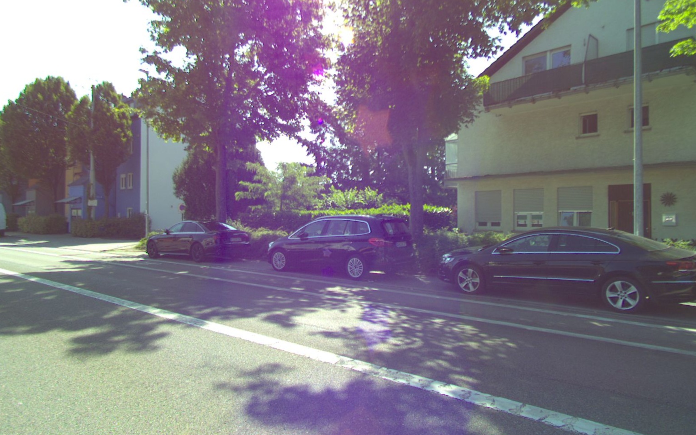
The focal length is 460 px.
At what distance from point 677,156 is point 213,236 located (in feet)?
51.1

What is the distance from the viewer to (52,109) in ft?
120

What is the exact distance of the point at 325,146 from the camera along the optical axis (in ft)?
123

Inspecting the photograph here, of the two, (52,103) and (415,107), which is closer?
(415,107)

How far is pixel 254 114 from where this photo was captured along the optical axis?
66.0ft

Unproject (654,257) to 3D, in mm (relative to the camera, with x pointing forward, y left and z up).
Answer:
(7820, -5013, -621)

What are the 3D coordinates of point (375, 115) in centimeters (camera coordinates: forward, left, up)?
(1386, -82, 302)

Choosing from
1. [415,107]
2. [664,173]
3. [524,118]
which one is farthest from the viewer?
[524,118]

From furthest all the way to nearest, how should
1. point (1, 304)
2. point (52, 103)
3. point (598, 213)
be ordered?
point (52, 103), point (598, 213), point (1, 304)

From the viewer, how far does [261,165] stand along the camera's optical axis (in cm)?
2683

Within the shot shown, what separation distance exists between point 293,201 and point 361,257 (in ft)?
43.7

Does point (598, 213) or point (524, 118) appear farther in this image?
point (524, 118)

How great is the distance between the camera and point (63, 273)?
1162 cm

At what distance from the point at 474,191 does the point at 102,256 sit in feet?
54.2

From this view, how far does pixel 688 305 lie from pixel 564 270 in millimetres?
2125

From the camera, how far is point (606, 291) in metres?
8.33

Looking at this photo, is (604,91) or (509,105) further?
(509,105)

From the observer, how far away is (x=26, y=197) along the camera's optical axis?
1703 inches

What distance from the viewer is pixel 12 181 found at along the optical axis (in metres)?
45.3

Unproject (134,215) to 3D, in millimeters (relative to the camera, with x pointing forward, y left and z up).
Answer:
(33392, 16088, 100)

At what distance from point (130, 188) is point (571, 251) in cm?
3424

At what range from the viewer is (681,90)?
1565cm

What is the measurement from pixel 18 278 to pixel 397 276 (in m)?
9.23
